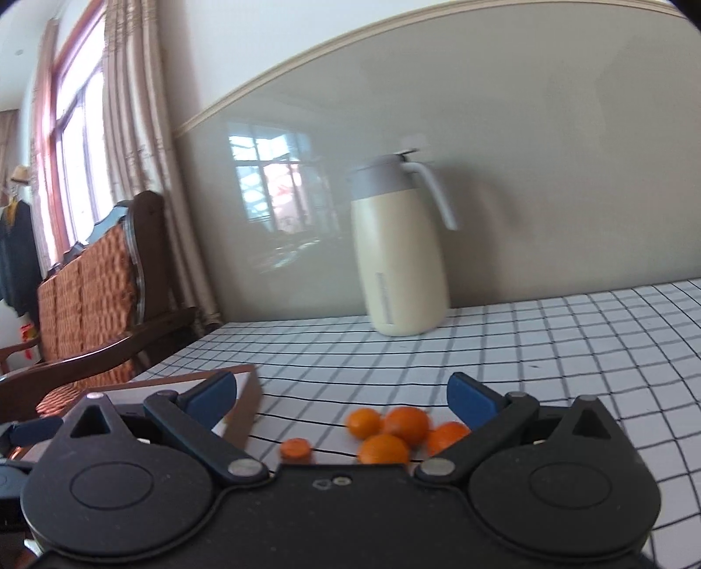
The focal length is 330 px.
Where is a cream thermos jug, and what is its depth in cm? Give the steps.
Location: (398, 251)
Opposite edges: (394, 154), (420, 333)
Apparent size = √((420 - 394)² + (333 - 154)²) = 181 px
True size ≈ 26.7 cm
Distance = focal length · true size / apparent size = 330 · 26.7 / 181 = 48.7 cm
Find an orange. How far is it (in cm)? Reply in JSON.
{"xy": [380, 449], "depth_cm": 22.2}
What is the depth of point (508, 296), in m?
0.53
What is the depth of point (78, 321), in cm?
92.0
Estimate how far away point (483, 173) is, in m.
0.49
